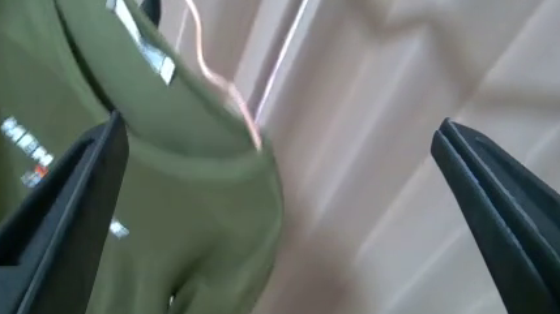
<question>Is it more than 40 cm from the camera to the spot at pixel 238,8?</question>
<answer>Yes.</answer>
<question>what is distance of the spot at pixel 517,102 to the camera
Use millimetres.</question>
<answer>534 mm.</answer>
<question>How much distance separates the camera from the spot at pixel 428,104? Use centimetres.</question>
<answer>59.0 cm.</answer>
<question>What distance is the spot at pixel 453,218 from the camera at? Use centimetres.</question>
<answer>63.5 cm.</answer>
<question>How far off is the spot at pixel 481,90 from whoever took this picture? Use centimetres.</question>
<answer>54.8 cm.</answer>
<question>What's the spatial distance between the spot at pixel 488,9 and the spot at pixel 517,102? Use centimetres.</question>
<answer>11.8 cm.</answer>
